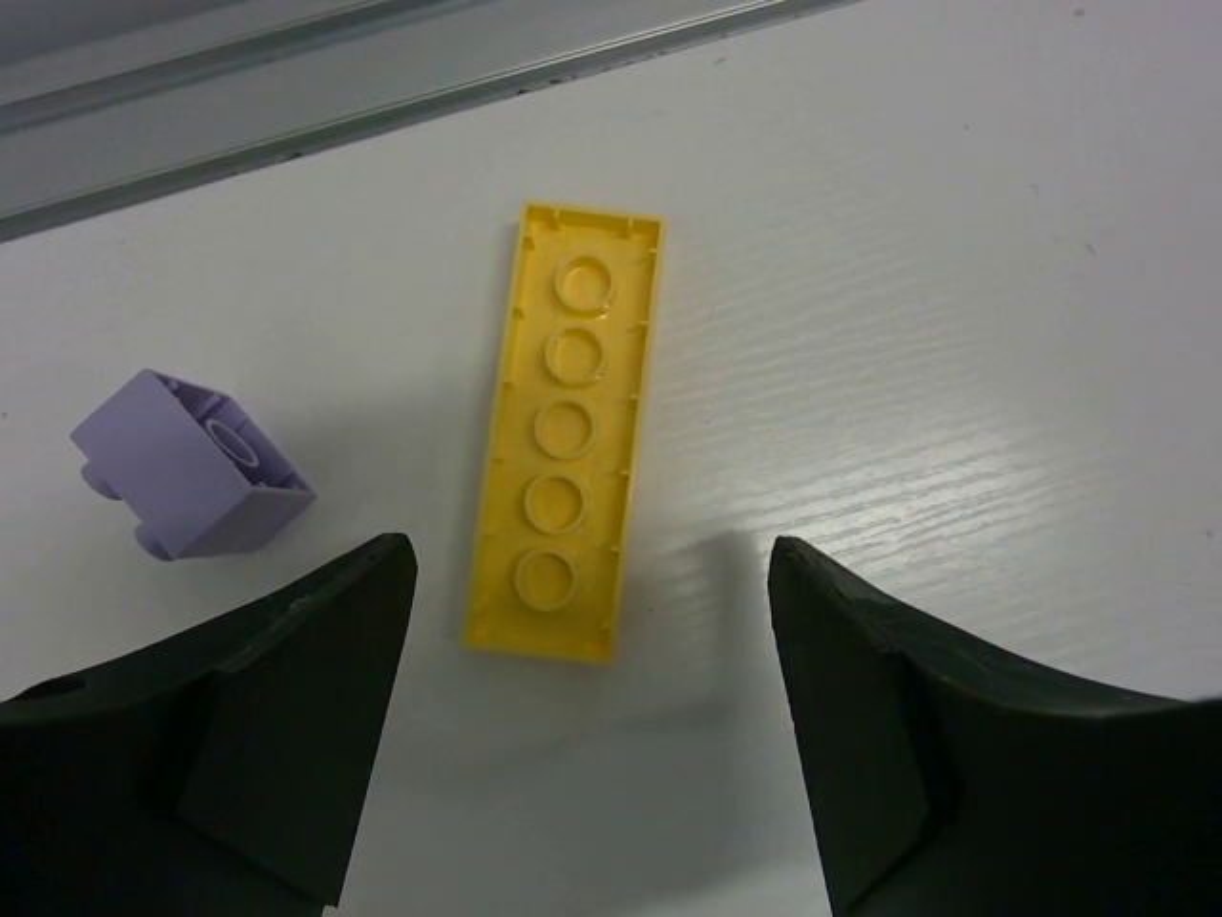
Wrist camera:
Estimate the purple lego @ 193,465's real width, not how big it looks in the image. I need it in cm. Format: JSON
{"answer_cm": 4.0}
How far is the long yellow lego @ 568,455 from me, looking through this camera in cm? Format: JSON
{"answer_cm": 15.6}
What's the as-the-crow-flies distance from the purple lego @ 193,465 to the long yellow lego @ 568,455 in cm? Format: JSON
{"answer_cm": 7.0}
How far is the purple lego @ 193,465 from me, looking through this camera in cm? Format: JSON
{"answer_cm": 13.5}
